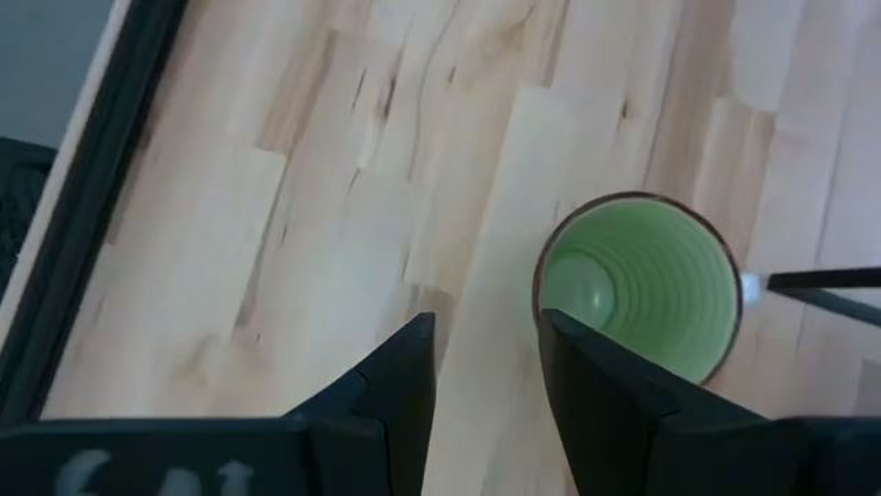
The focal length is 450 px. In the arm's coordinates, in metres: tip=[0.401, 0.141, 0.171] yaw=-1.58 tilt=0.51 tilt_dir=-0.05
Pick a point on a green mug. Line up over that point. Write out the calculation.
Green mug: at (638, 273)
Spot straight below the gripper: (456, 327)
Gap right in the image ≈ 0.098 m
Gap up in the image ≈ 0.029 m
Image right, in the arm's axes = (cos(yaw), sin(yaw)) = (cos(-1.58), sin(-1.58)) = (-0.009, -1.000)
Image up, in the arm's axes = (-sin(yaw), cos(yaw)) = (1.000, -0.009)
Move = gap right × image right + gap up × image up = 0.098 × (-0.009, -1.000) + 0.029 × (1.000, -0.009) = (0.028, -0.098) m
New position = tip + move = (0.401, 0.141) + (0.028, -0.098) = (0.429, 0.043) m
Distance to move = √(0.028² + (-0.098)²) = 0.102 m
Lined up to begin with (within 0.02 m)? 0.102 ≥ 0.02, so no
